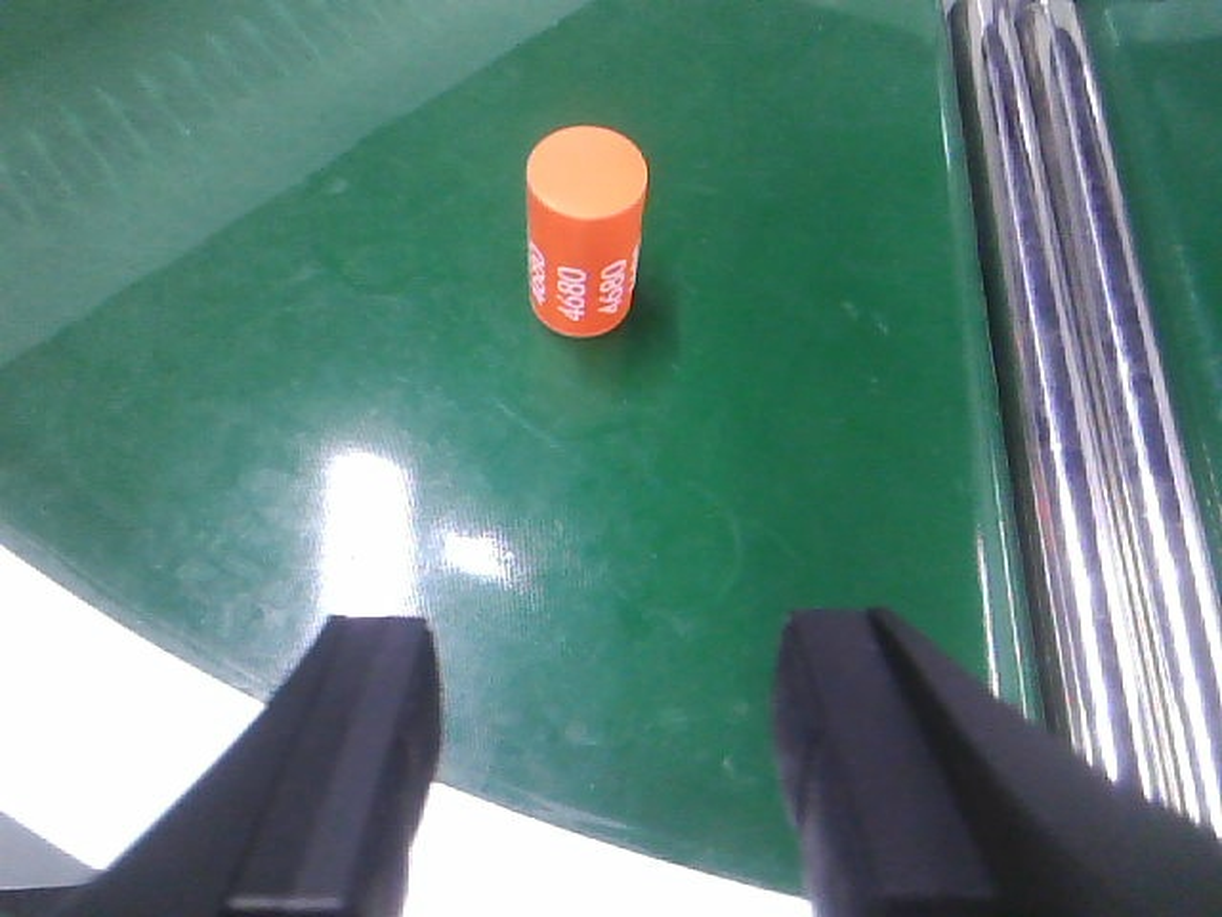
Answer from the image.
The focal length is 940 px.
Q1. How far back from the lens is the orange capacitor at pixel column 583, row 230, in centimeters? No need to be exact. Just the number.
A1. 34

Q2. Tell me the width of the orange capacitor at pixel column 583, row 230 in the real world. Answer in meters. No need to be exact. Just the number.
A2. 0.04

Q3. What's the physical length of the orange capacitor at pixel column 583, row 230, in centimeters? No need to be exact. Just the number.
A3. 9

